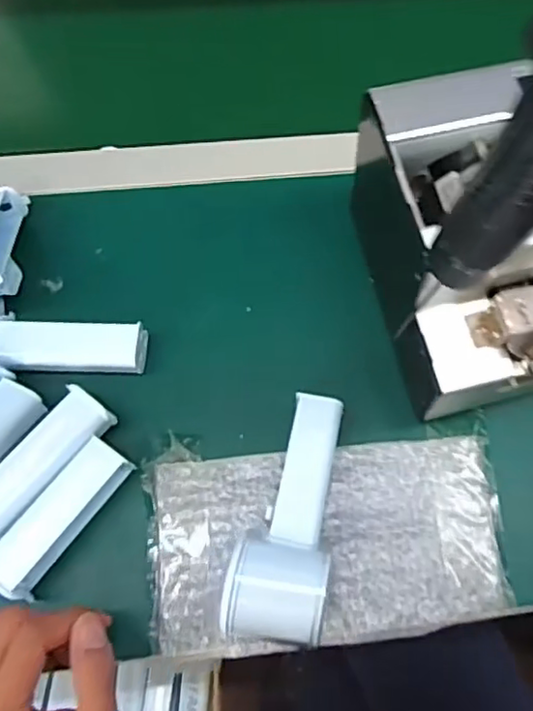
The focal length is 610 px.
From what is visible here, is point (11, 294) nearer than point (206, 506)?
No

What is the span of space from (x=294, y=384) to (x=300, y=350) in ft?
0.09

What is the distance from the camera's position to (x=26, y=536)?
421mm

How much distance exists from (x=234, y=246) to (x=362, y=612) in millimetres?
283

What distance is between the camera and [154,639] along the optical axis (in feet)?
1.34

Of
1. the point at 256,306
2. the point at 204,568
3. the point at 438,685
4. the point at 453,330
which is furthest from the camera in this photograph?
the point at 438,685

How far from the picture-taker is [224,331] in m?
0.48

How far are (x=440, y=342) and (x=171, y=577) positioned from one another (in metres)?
0.23

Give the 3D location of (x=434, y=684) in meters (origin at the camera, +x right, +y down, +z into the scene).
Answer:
(0.149, 0.286, 0.538)

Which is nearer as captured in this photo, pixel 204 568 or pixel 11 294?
pixel 204 568

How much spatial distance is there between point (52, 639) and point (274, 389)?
20.2 centimetres

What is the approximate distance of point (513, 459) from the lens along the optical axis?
16.68 inches

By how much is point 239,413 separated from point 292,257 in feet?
0.42

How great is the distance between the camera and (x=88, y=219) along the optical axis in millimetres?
516

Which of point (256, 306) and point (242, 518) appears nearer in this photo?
point (242, 518)

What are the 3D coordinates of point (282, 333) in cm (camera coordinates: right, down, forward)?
(1.4, -1.8, 47.2)

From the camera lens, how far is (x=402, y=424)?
0.44 metres

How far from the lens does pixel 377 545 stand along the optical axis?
0.41 m

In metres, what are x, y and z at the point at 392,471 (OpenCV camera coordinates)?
(0.089, 0.080, 0.427)

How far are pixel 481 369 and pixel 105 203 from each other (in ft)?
1.08

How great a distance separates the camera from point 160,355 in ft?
1.58

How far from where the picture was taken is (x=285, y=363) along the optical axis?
464 mm

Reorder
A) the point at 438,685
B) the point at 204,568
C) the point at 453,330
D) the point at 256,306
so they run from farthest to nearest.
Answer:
the point at 438,685
the point at 256,306
the point at 204,568
the point at 453,330
